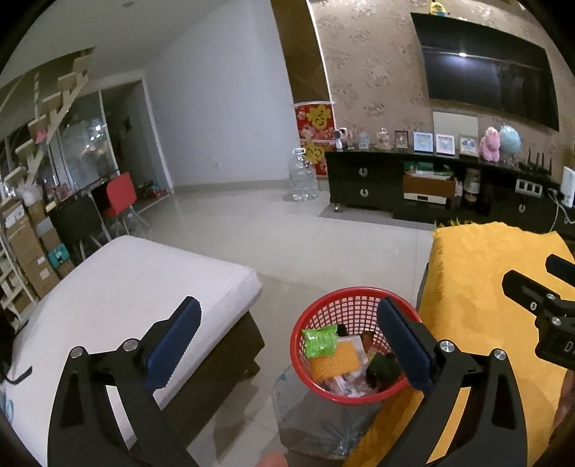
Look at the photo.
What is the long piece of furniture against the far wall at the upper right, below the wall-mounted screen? A black cabinet
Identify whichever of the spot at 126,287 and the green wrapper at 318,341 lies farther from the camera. The more distant is the spot at 126,287.
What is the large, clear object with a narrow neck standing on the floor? It is a large plastic water bottle.
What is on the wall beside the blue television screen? The screen is black, not blue; the wall beside it is plain and mottled.
